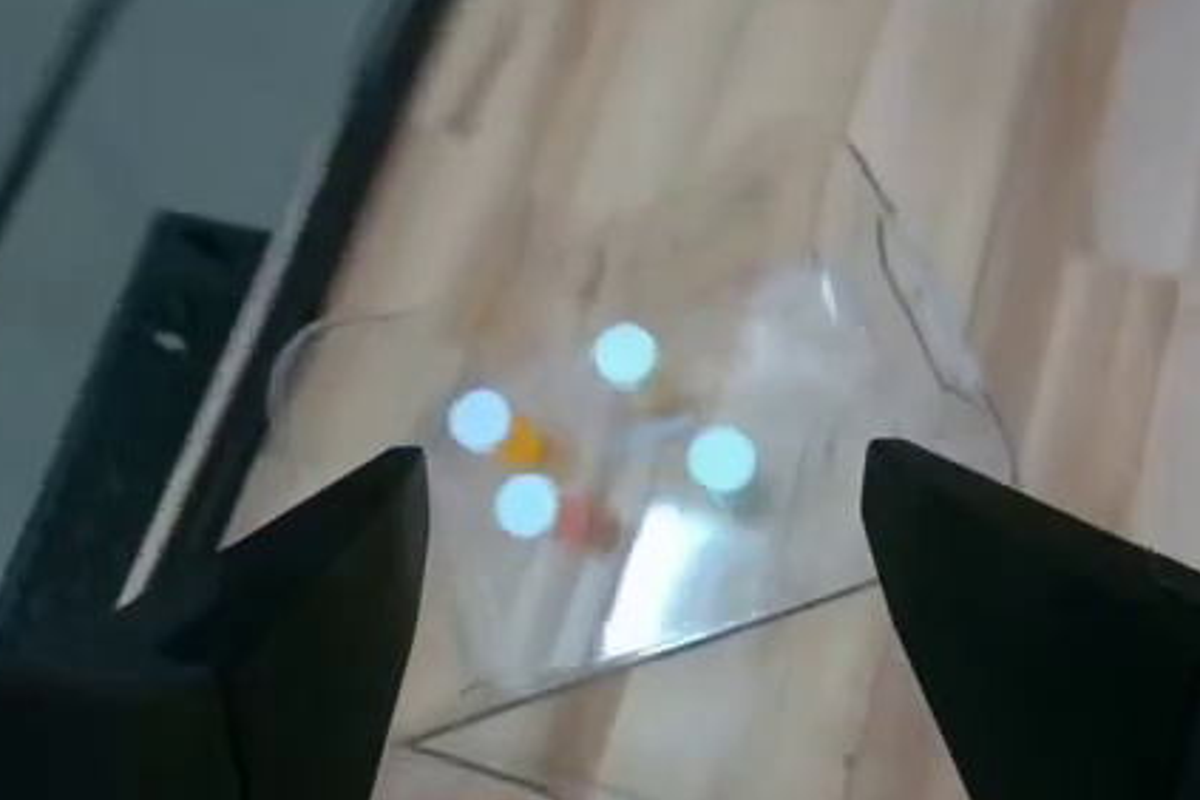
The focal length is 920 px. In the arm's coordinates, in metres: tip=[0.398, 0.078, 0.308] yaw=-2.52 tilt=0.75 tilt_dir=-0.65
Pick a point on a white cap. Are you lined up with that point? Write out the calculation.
White cap: at (628, 358)
Where the gripper would land if it went straight down: (779, 620)
Error right in the picture ≈ -0.050 m
Error up in the picture ≈ 0.102 m
Picture right, in the arm's axes = (cos(yaw), sin(yaw)) = (cos(-2.52), sin(-2.52)) = (-0.813, -0.582)
Picture up, in the arm's axes = (-sin(yaw), cos(yaw)) = (0.582, -0.813)
Move = error right × picture right + error up × picture up = -0.050 × (-0.813, -0.582) + 0.102 × (0.582, -0.813) = (0.100, -0.054) m
Goal = tip + move = (0.398, 0.078) + (0.100, -0.054) = (0.498, 0.024) m
Length of the move = √(0.100² + (-0.054)²) = 0.114 m
Lined up (within 0.02 m)? 0.114 ≥ 0.02, so no
